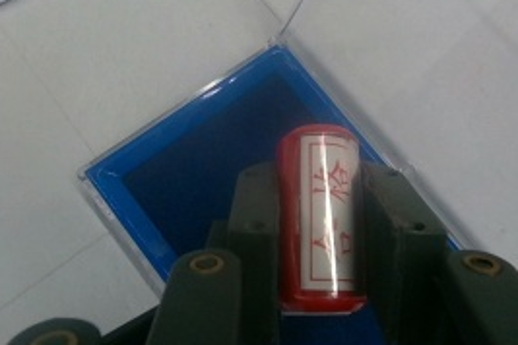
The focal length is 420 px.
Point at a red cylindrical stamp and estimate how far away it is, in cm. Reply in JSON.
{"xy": [319, 175], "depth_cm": 9.7}
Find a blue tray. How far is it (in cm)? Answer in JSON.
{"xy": [161, 179], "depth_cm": 13.8}
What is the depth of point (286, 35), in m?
0.176
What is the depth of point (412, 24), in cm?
18.4
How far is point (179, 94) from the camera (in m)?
0.164
